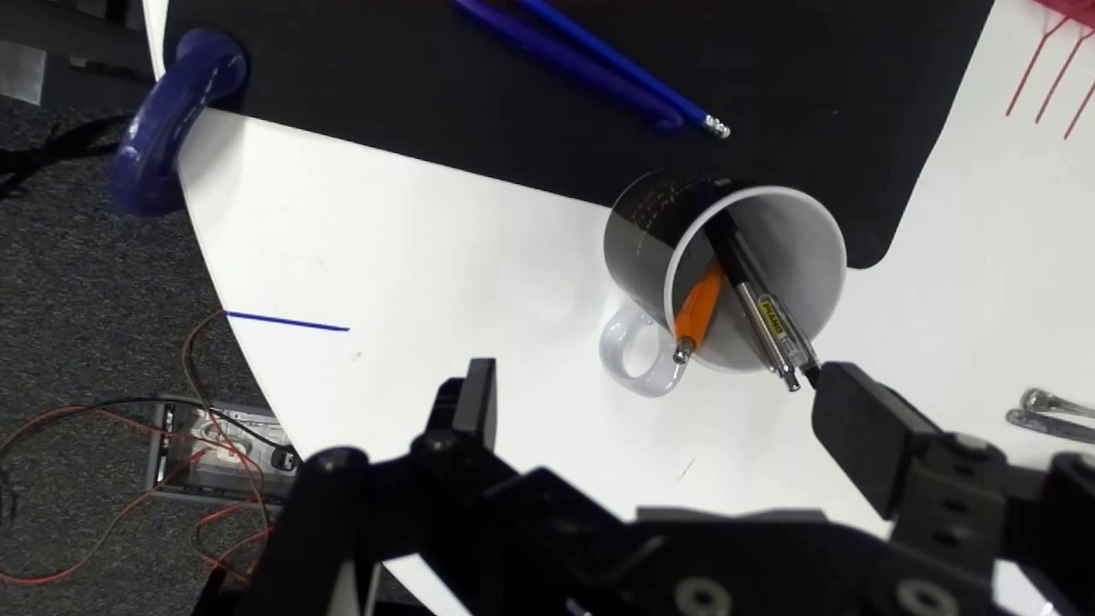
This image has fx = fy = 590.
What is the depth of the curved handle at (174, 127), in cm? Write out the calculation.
Real size ≈ 9.6 cm
Endpoints: (132, 213), (221, 33)
Size in pixels = √((221 − 132)² + (213 − 33)²) = 201 px
Depth = focal length × real size ÷ size in pixels = 590 × 9.6 ÷ 201 = 28.2 cm
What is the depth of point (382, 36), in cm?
29.4
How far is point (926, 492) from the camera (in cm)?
9.7
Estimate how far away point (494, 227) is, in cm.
33.3
